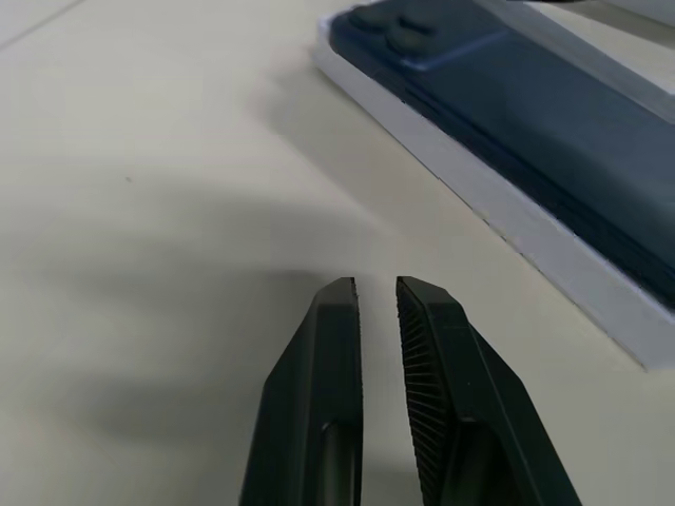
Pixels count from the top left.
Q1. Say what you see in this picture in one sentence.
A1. Two black gripper jaws are over a pale surface, with a white box with a dark blue, phone-like top at the upper right.

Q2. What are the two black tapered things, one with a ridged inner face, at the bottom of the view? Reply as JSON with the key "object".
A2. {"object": "gripper jaws"}

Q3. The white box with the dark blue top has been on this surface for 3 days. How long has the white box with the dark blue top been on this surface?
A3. It has been there for 3 days.

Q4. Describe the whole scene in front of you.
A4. My two black jaws point in from the bottom, slightly apart with nothing between them, above a pale, smooth surface. At the upper right is a white box-like object with a dark navy-blue, phone-like top, running out of the frame. Soft shadows fall across the surface.

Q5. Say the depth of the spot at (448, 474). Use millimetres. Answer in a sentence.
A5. The scene depth at the spot at (448, 474) is 62 mm.

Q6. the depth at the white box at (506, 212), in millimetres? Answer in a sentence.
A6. By my estimate, the white box at (506, 212) is 124 mm from the camera.

